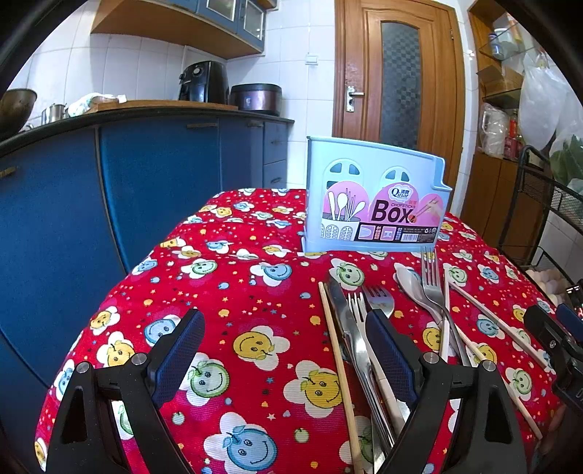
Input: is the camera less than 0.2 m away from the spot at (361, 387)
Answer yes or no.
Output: yes
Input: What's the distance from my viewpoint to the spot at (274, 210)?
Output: roughly 0.415 m
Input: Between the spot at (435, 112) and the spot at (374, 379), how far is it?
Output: roughly 1.542 m
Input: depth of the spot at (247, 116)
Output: roughly 0.832 m
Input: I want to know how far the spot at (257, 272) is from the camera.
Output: roughly 0.214 m
